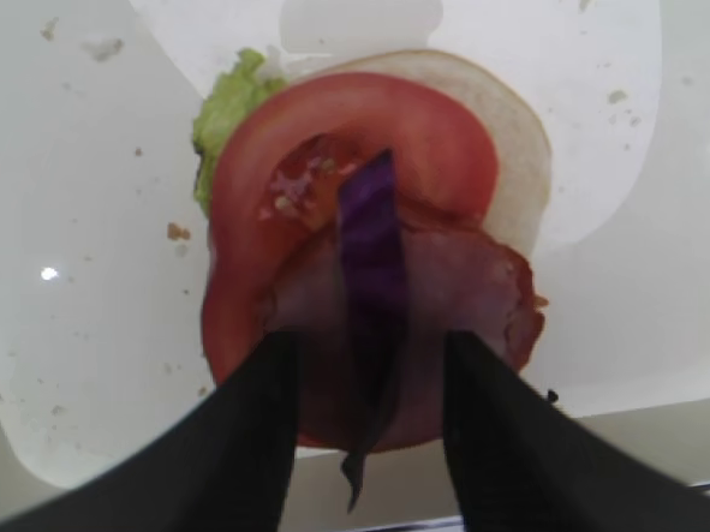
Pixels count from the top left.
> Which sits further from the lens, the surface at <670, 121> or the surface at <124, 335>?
the surface at <124, 335>
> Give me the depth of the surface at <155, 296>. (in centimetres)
17.0 cm
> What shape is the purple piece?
A long, narrow strip
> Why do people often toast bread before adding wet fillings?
Toasting helps keep the bread from going soggy.
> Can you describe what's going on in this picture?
A partly built stack of sandwich fillings sits on a white surface scattered with crumbs, seen from above. There are tomato slices, a slice of pink meat, a bit of green leaf and a dark purple strip lying on top. Two dark, blurry gripper fingers reach in from the bottom of the view.
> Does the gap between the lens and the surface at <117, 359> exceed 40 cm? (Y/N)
N
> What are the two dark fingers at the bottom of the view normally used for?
They are used to grip and pick things up.
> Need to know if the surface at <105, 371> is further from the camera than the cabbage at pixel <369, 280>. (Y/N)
Y
